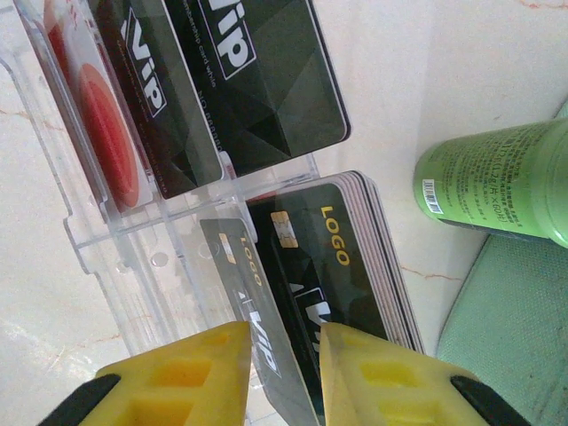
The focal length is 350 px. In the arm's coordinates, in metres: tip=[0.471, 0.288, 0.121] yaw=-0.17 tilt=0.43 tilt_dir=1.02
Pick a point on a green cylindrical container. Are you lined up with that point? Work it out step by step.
Green cylindrical container: pixel (497, 182)
Where the gripper would land: (281, 322)
Gap right in the picture ≈ 0.090 m
Gap up in the picture ≈ 0.044 m
Picture right, in the arm's axes = (cos(yaw), sin(yaw)) = (cos(-0.17), sin(-0.17)) = (0.986, -0.169)
Picture up, in the arm's axes = (-sin(yaw), cos(yaw)) = (0.169, 0.986)
Move = gap right * picture right + gap up * picture up = 0.090 * (0.986, -0.169) + 0.044 * (0.169, 0.986) = (0.096, 0.028) m
New position = tip + move = (0.471, 0.288) + (0.096, 0.028) = (0.567, 0.316) m
Distance to move = sqrt(0.096^2 + 0.028^2) = 0.100 m
Lined up (within 0.02 m)? 0.100 >= 0.02, so no
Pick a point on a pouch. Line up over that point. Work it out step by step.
Pouch: pixel (515, 338)
Where the gripper would land: (281, 322)
Gap right in the picture ≈ 0.120 m
Gap up in the picture ≈ -0.030 m
Picture right, in the arm's axes = (cos(yaw), sin(yaw)) = (cos(-0.17), sin(-0.17)) = (0.986, -0.169)
Picture up, in the arm's axes = (-sin(yaw), cos(yaw)) = (0.169, 0.986)
Move = gap right * picture right + gap up * picture up = 0.120 * (0.986, -0.169) + (-0.030) * (0.169, 0.986) = (0.113, -0.050) m
New position = tip + move = (0.471, 0.288) + (0.113, -0.050) = (0.584, 0.238) m
Distance to move = sqrt(0.113^2 + (-0.050)^2) = 0.124 m
Lined up already (within 0.02 m)? 0.124 >= 0.02, so no
